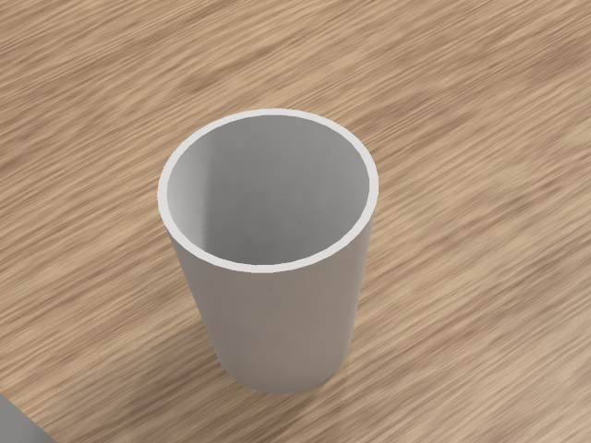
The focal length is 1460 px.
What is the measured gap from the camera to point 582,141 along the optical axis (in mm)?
585

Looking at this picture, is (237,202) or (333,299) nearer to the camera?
(333,299)

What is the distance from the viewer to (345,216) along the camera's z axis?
19.69 inches

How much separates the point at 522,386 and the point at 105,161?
0.194m

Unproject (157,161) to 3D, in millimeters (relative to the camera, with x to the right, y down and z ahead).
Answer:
(-56, -24, 590)

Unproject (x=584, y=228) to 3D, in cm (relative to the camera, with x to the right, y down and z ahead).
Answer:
(11.0, 0.3, 55.5)

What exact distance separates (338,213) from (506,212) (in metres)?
0.088

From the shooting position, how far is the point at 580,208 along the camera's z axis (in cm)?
56.2

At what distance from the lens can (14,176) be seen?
23.17 inches

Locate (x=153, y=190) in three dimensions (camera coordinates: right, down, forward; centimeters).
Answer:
(-5.6, -1.2, 57.9)

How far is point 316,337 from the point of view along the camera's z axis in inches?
19.12

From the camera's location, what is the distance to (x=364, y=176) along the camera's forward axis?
47.6cm

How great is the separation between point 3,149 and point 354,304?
0.185 meters

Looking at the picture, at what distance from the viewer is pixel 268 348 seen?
1.592ft

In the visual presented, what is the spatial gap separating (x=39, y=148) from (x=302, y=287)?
0.608ft

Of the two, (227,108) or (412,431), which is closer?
(412,431)

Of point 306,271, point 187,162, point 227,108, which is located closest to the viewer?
point 306,271

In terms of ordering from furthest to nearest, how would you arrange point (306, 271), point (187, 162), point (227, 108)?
point (227, 108), point (187, 162), point (306, 271)

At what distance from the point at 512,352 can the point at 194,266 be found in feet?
0.422

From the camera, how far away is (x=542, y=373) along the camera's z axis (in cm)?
51.3

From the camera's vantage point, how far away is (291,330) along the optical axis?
18.75 inches

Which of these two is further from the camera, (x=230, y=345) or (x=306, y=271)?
(x=230, y=345)

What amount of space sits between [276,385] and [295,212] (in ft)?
0.200
